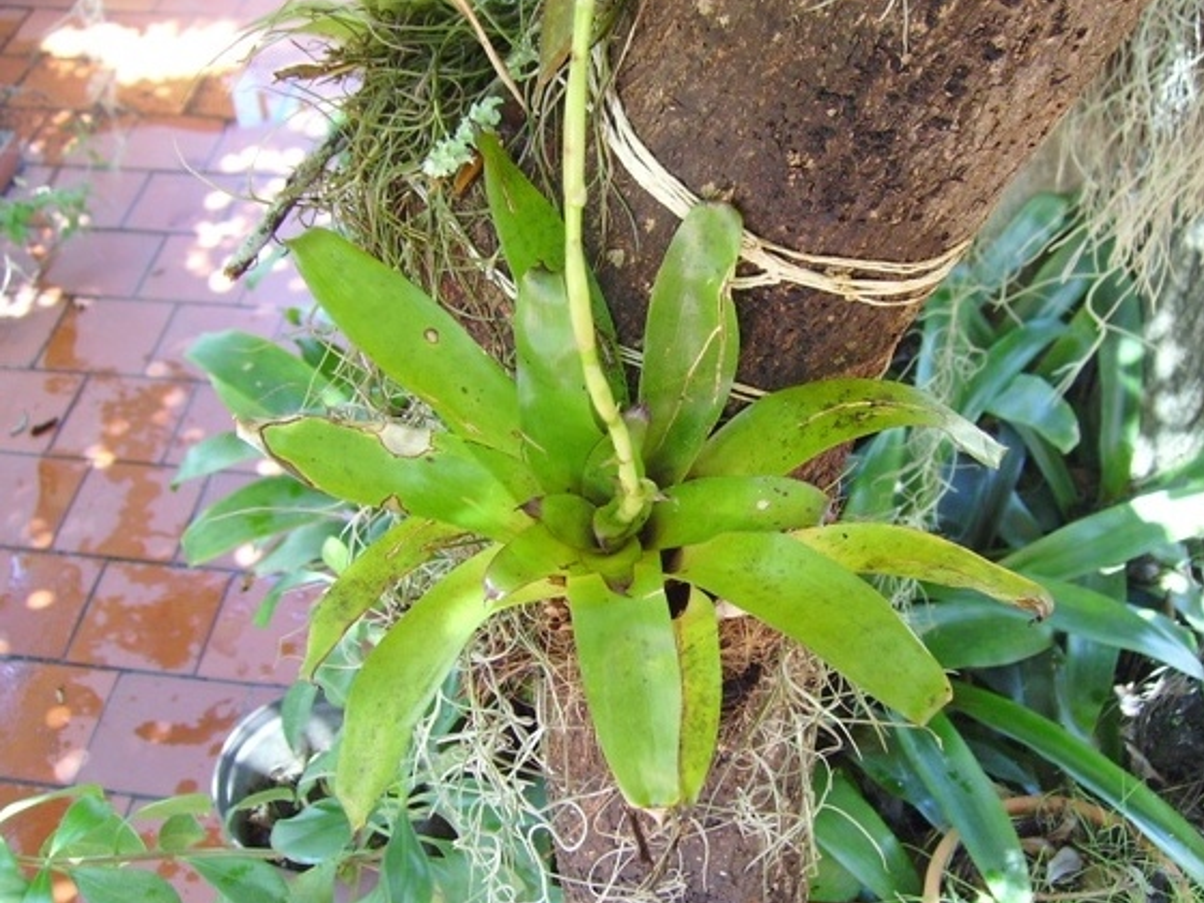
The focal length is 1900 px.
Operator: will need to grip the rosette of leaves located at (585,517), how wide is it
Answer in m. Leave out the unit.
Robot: 0.422
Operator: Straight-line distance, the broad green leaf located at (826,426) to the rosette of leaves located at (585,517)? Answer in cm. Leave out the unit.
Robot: 13.3
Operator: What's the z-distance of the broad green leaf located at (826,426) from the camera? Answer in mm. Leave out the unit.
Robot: 986
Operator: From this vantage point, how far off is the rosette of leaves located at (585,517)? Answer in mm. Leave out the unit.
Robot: 986
